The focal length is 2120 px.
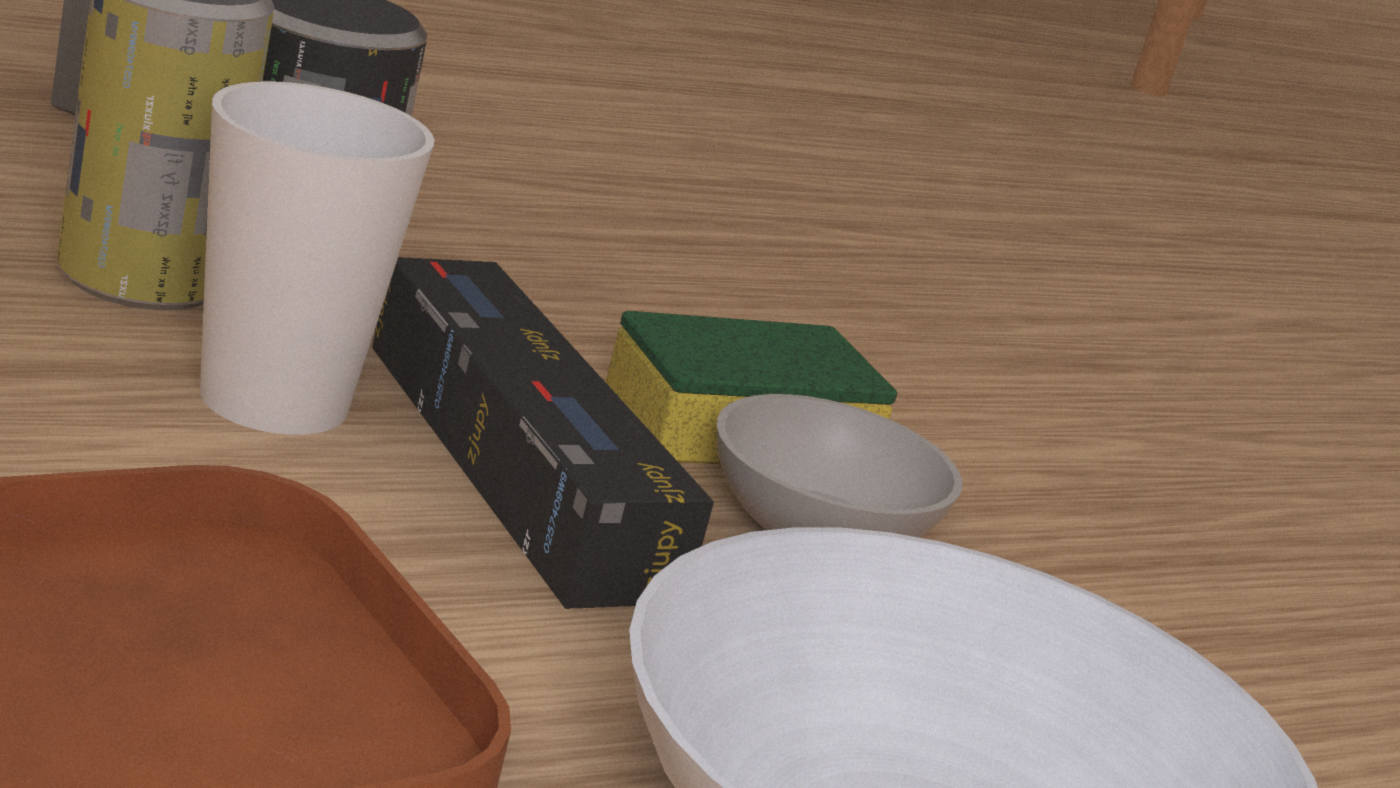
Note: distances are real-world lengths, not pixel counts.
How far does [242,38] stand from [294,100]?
0.140ft

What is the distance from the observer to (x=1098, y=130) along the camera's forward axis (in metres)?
1.454

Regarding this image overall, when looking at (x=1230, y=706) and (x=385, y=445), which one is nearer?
(x=1230, y=706)

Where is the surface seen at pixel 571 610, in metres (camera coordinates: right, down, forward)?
(-0.041, 0.069, 0.680)

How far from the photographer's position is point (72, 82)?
981 mm

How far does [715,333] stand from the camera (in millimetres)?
832

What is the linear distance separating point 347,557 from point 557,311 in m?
0.276

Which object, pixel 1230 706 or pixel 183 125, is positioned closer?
pixel 1230 706

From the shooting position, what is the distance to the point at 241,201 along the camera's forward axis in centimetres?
70.5

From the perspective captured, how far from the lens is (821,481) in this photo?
0.800 meters

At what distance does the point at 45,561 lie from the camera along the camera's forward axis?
24.60 inches

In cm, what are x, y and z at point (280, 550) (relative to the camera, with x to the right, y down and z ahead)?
(-13.1, 4.9, 66.4)

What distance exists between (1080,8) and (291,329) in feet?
4.154

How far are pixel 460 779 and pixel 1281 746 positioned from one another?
232 mm

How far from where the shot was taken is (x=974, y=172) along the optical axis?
1278mm

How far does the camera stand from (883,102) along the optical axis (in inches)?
54.35

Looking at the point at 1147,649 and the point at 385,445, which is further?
the point at 385,445
